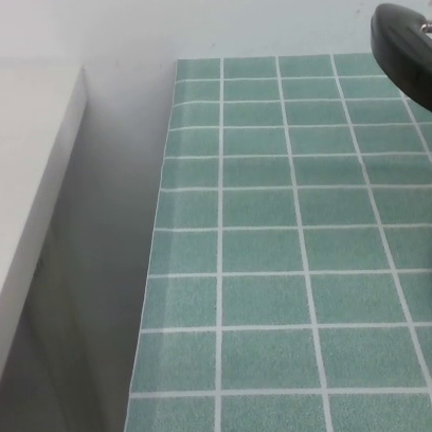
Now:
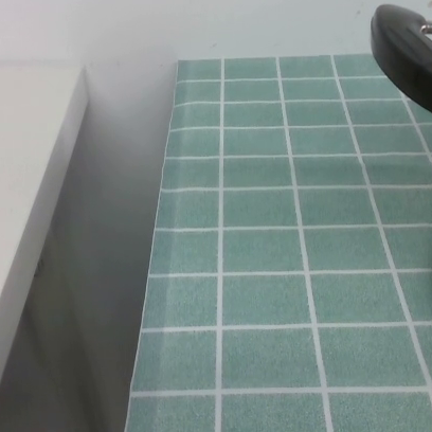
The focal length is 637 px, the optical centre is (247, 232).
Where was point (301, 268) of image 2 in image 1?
[300, 268]
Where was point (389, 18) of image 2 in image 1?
[389, 17]
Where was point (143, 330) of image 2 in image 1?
[142, 331]
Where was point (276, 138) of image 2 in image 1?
[276, 137]
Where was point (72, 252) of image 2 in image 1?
[71, 252]
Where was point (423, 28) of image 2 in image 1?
[423, 27]
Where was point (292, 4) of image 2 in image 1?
[292, 3]
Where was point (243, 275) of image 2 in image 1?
[242, 276]
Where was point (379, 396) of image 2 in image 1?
[379, 397]
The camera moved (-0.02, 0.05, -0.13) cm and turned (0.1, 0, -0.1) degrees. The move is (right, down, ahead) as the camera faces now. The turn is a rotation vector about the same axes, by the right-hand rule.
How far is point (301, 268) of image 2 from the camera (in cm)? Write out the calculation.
Match in image 1: (300, 268)
Lens distortion: small
With the camera's turn undone = (300, 268) rotated by (-0.1, 0, 0.1) degrees = (300, 269)
Parallax in x = 300 - 301 = -1 px, too small to triangulate
Depth by eye ≈ 35.4 cm
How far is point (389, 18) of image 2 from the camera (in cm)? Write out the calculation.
Match in image 1: (389, 17)
Lens distortion: small
With the camera's turn undone = (389, 17) rotated by (-0.1, 0, 0.1) degrees = (389, 18)
Parallax in x = 389 - 389 = 0 px, too small to triangulate
Depth by eye ≈ 23.9 cm
